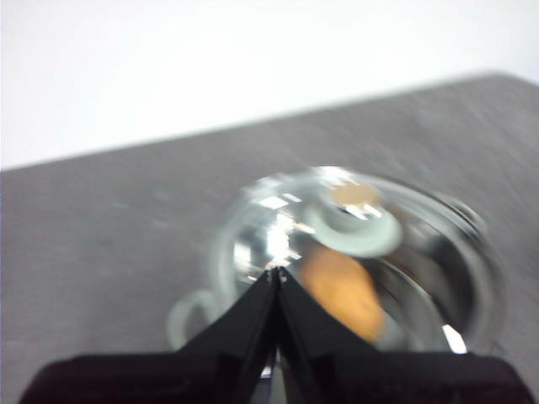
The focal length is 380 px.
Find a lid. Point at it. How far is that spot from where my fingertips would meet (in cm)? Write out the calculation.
Where the fingertips would meet: at (275, 279), depth ~ 13.3 cm
Lid: at (341, 247), depth ~ 28.8 cm
Ahead = object depth - fingertip depth = 28.8 - 13.3 = 15.5 cm
Right of the fingertips ~ 5.0 cm
Down from the fingertips ~ 0.7 cm
Total distance = sqrt(ahead**2 + right**2 + down**2) = sqrt(15.5**2 + 5.0**2 + 0.7**2) = 16.3 cm
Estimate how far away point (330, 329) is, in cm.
8.8
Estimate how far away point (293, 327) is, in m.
0.09
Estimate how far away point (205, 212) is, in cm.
58.1
